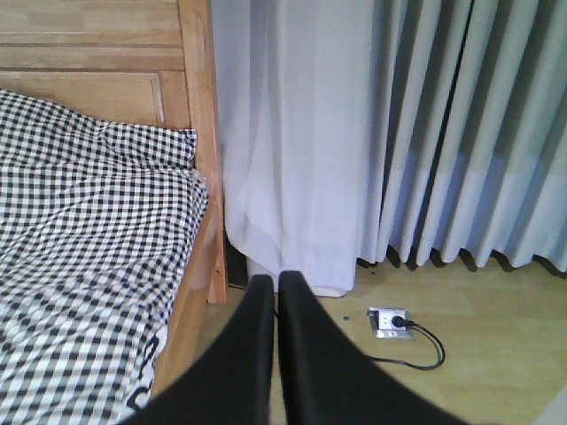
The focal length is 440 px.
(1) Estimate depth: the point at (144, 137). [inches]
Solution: Around 42.9in.
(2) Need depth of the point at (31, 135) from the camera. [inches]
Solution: Around 38.1in.
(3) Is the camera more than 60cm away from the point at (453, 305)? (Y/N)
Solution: Y.
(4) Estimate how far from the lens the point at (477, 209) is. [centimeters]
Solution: Around 149.7cm.
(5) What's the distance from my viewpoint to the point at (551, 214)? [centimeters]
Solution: Around 146.8cm.
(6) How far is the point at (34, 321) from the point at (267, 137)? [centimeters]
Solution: Around 76.9cm.
